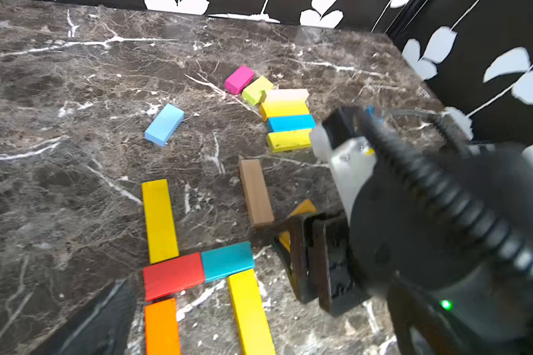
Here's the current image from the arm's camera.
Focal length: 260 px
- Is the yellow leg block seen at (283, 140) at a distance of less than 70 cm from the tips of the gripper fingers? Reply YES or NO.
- YES.
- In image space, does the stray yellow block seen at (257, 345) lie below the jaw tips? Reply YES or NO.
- YES.
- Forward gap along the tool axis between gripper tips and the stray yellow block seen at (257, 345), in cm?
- 8.8 cm.
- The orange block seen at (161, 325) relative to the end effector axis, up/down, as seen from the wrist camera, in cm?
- Down by 17.7 cm.
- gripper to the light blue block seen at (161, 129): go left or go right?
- Left.
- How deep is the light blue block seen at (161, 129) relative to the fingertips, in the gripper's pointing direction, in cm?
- 27.6 cm.
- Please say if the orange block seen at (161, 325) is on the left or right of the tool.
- Left.
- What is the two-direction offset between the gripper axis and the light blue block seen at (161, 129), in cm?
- Left by 13.6 cm / down by 6.8 cm.
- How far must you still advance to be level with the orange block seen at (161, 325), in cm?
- 8.8 cm.
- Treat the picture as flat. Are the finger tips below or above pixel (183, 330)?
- Above.
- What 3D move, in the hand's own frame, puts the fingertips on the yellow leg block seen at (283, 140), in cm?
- Right by 4.3 cm / down by 10.8 cm / forward by 32.3 cm.
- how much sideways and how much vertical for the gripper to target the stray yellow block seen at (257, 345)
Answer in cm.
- Right by 0.0 cm / down by 21.0 cm.
